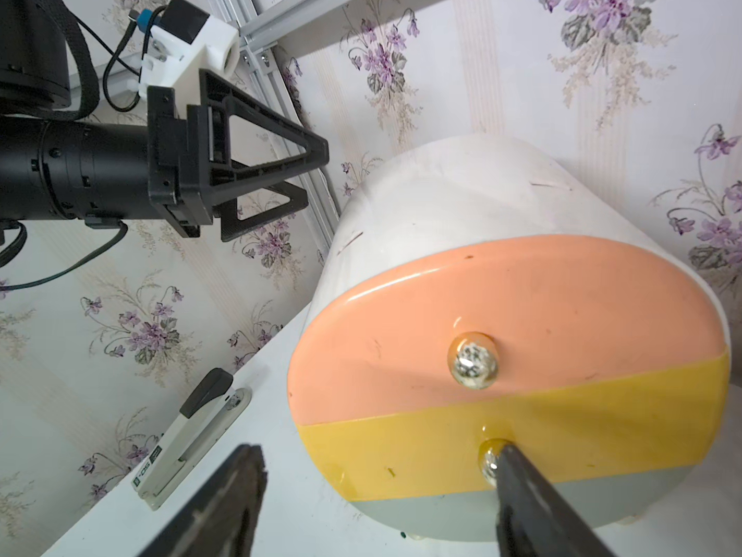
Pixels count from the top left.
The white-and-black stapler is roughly 55 mm across.
